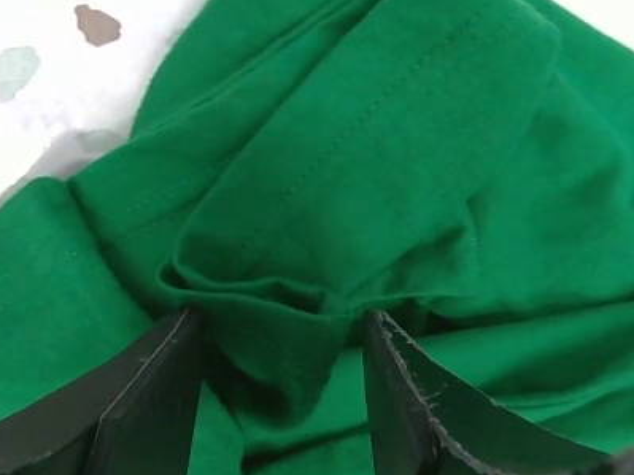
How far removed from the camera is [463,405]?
3.48 inches

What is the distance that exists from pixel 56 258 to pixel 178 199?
0.03 meters

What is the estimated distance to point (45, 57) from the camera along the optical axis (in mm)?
148

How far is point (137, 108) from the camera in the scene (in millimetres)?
157

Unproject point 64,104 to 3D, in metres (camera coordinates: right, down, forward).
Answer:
(-0.063, -0.033, 0.153)

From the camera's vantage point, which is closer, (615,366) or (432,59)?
(432,59)

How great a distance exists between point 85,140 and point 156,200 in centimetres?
2.5

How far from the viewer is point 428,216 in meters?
0.15

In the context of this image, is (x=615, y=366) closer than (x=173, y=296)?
No

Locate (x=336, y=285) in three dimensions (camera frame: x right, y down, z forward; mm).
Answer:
(5, 12, 153)

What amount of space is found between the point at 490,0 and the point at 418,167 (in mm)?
39

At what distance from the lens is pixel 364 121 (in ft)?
0.45

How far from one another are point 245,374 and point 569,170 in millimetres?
102

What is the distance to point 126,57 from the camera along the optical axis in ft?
0.50

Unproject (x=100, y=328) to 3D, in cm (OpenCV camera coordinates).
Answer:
(-5.4, 2.3, 15.5)

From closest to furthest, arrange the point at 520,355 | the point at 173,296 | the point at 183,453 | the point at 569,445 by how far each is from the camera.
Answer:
the point at 569,445
the point at 183,453
the point at 173,296
the point at 520,355

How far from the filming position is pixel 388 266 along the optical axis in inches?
6.20

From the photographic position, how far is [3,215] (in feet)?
0.50

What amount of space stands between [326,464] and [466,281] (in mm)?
66

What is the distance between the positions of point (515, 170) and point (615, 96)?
0.04 m

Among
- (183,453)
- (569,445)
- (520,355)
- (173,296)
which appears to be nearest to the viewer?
(569,445)

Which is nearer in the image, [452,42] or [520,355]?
[452,42]

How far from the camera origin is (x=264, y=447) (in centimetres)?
17.6
